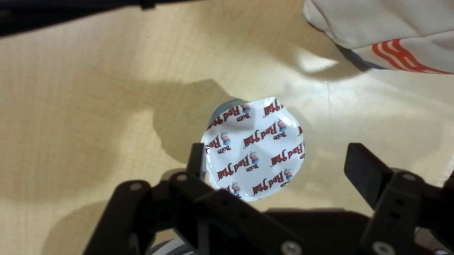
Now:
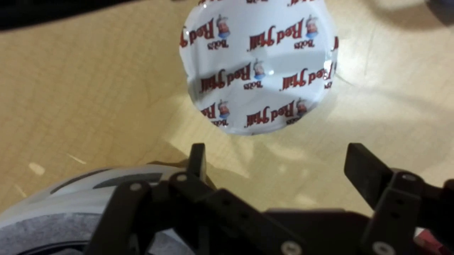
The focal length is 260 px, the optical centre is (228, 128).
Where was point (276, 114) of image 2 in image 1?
[272, 182]
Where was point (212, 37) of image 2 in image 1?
[219, 146]
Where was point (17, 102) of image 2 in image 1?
[75, 204]
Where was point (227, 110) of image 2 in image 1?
[238, 187]
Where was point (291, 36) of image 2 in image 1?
[269, 133]
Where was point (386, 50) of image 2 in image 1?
[341, 106]
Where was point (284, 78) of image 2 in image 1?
[272, 158]
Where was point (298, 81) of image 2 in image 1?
[281, 158]
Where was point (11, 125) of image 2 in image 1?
[72, 222]
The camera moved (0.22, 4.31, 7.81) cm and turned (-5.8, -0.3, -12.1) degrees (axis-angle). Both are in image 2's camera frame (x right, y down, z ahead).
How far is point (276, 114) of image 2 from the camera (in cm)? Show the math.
In image 1: (272, 182)
Lens distortion: small
Corrected for the turn = (272, 182) rotated by (5.8, 0.3, 12.1) degrees = (263, 163)
Parallax in y = 163 - 114 = 49 px
Pixels from centre = 163 - 128 = 35 px
Depth = (focal length * move down - pixels from centre * move ahead) / parallax = (260 * 4.31 - 35 * 7.81) / 49 = (1120.6 - 273.35) / 49 = 847.25 / 49 = 17.3 cm
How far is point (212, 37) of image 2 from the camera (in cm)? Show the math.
In image 1: (219, 146)
Lens distortion: small
Corrected for the turn = (219, 146) rotated by (5.8, 0.3, 12.1) degrees = (220, 118)
Parallax in y = 118 - 37 = 81 px
Pixels from centre = 118 - 128 = -10 px
Depth = (focal length * move down - pixels from centre * move ahead) / parallax = (260 * 4.31 - (-10) * 7.81) / 81 = (1120.6 - (-78.1)) / 81 = 1198.7 / 81 = 14.8 cm
